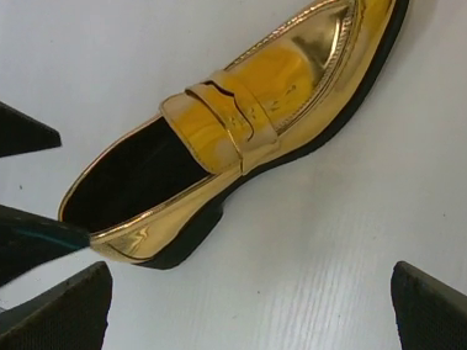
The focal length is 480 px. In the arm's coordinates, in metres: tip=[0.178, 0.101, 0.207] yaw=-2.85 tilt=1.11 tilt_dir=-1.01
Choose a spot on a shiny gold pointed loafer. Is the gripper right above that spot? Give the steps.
Shiny gold pointed loafer: pixel (149, 199)
Going straight down, the gripper lands at: (394, 278)
Offset right in the image ≈ -0.151 m
Offset up in the image ≈ 0.058 m
Image right, in the arm's axes = (cos(yaw), sin(yaw)) = (cos(-2.85), sin(-2.85)) = (-0.958, -0.287)
Image up, in the arm's axes = (-sin(yaw), cos(yaw)) = (0.287, -0.958)
Move = offset right * image right + offset up * image up = -0.151 * (-0.958, -0.287) + 0.058 * (0.287, -0.958) = (0.161, -0.012) m
New position = tip + move = (0.178, 0.101) + (0.161, -0.012) = (0.339, 0.089) m
Distance to move = sqrt(0.161^2 + (-0.012)^2) = 0.161 m
Lined up (within 0.02 m)? 0.161 >= 0.02, so no
